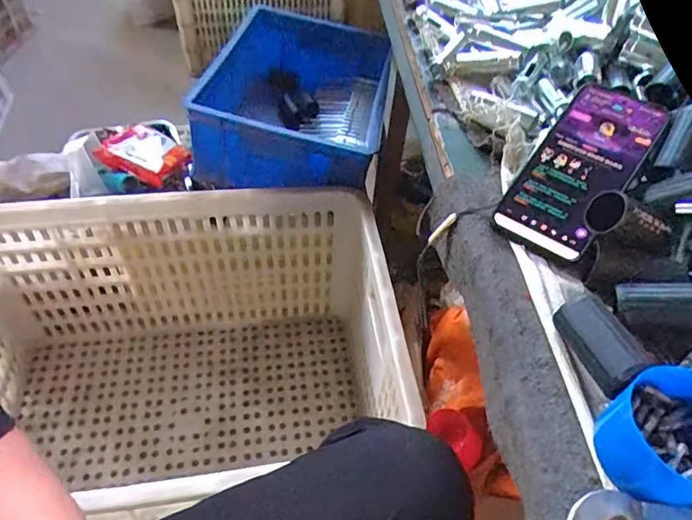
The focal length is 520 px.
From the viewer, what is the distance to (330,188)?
2.713 ft

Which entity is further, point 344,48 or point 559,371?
point 344,48

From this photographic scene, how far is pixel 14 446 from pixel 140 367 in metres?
0.76

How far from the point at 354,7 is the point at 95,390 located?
1.32 m

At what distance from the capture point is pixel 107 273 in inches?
35.76

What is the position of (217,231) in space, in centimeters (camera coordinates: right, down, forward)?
(-21.3, -4.8, 85.6)

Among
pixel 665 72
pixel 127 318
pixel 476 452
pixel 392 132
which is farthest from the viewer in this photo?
pixel 127 318

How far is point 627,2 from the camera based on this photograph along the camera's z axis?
1.758 feet

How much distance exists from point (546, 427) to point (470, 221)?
179 mm

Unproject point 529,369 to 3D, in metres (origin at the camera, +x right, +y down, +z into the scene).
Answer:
(0.122, 0.072, 0.344)

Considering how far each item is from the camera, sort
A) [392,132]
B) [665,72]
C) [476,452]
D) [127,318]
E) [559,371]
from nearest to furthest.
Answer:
[559,371] < [665,72] < [476,452] < [392,132] < [127,318]

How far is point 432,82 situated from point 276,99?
0.56m

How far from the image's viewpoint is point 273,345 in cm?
104.2

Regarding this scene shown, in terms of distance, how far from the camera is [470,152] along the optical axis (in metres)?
0.51

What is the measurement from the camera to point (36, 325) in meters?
0.99

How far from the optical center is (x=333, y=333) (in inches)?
42.14

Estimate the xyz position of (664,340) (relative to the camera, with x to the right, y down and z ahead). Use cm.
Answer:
(21.0, 5.3, 34.2)

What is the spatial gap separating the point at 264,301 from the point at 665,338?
79.8 centimetres

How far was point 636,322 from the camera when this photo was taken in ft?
1.14

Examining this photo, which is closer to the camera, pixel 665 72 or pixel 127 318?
pixel 665 72

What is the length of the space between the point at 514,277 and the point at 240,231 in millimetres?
579

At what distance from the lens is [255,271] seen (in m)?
0.97

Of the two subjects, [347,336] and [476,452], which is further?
[347,336]
